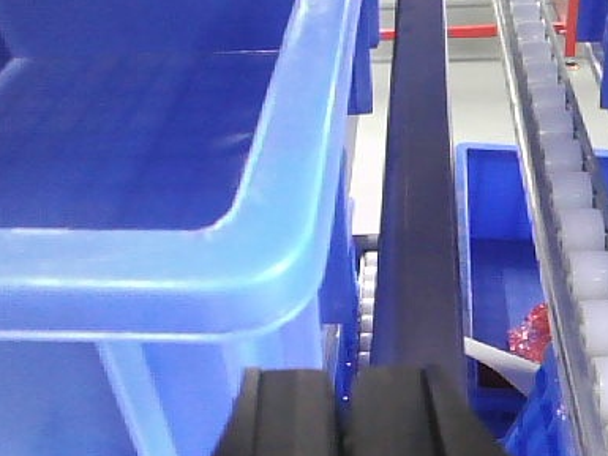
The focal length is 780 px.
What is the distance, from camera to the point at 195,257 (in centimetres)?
15.0

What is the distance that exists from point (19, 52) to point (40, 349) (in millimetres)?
527

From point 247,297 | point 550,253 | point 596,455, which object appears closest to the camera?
point 247,297

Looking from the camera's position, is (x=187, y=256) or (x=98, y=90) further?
(x=98, y=90)

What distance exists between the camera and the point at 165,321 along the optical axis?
151 mm

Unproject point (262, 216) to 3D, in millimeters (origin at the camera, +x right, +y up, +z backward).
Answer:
(-8, 2, -158)

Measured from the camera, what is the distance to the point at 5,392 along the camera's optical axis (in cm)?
18.1

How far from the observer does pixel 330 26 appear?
22.6 cm

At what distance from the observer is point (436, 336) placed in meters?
0.336

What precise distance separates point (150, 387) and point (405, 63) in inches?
16.33

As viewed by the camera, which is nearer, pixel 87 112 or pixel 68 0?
pixel 87 112

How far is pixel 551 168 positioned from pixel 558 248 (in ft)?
0.236

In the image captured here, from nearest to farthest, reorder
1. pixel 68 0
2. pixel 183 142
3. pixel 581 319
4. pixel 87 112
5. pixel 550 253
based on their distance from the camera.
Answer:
pixel 581 319 → pixel 550 253 → pixel 183 142 → pixel 87 112 → pixel 68 0

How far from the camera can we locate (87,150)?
52.1cm

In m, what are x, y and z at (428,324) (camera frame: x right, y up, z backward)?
(0.055, -0.042, -0.343)

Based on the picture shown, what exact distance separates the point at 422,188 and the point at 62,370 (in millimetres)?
284

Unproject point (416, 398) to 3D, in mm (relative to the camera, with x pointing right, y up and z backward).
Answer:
(15, -22, -102)

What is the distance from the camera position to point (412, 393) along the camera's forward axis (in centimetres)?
10.3

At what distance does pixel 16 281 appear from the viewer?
0.152 meters

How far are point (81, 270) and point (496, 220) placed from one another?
1107 mm

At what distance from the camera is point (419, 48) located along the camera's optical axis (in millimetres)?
564

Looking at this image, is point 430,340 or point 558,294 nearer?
point 430,340

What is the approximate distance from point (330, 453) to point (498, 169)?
3.629 feet
